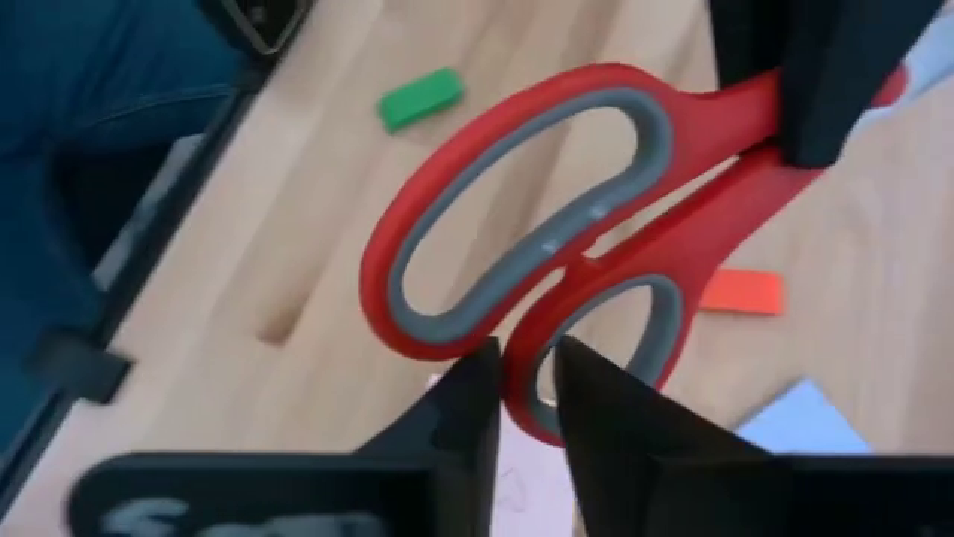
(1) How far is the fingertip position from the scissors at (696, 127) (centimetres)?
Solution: Approximately 5.8 centimetres.
